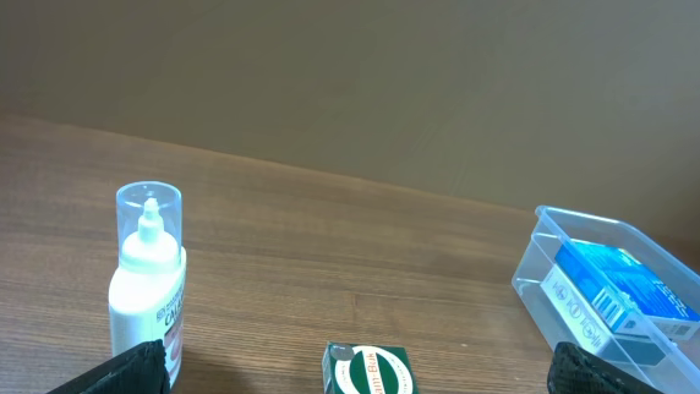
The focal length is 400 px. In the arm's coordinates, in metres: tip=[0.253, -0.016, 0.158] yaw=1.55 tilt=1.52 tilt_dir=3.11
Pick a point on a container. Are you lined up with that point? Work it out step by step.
Container: at (673, 360)
Going straight down, the gripper lands: below the image
Gap right in the image ≈ 0.245 m
Gap up in the image ≈ 0.126 m
Image right, in the arm's axes = (cos(yaw), sin(yaw)) = (cos(1.55), sin(1.55)) = (0.021, 1.000)
Image up, in the arm's axes = (-sin(yaw), cos(yaw)) = (-1.000, 0.021)
Move = gap right × image right + gap up × image up = 0.245 × (0.021, 1.000) + 0.126 × (-1.000, 0.021) = (-0.121, 0.248) m
New position = tip + move = (0.253, -0.016) + (-0.121, 0.248) = (0.132, 0.232) m
Distance to move = √((-0.121)² + 0.248²) = 0.276 m
Lined up (within 0.02 m)? 0.276 ≥ 0.02, so no
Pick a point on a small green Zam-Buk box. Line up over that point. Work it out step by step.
Small green Zam-Buk box: at (372, 393)
Going straight down, the gripper lands: below the image
Gap right in the image ≈ 0.044 m
Gap up in the image ≈ 0.105 m
Image right, in the arm's axes = (cos(yaw), sin(yaw)) = (cos(1.55), sin(1.55)) = (0.021, 1.000)
Image up, in the arm's axes = (-sin(yaw), cos(yaw)) = (-1.000, 0.021)
Move = gap right × image right + gap up × image up = 0.044 × (0.021, 1.000) + 0.105 × (-1.000, 0.021) = (-0.104, 0.046) m
New position = tip + move = (0.253, -0.016) + (-0.104, 0.046) = (0.149, 0.030) m
Distance to move = √((-0.104)² + 0.046²) = 0.114 m
Lined up to begin with (within 0.02 m)? 0.114 ≥ 0.02, so no
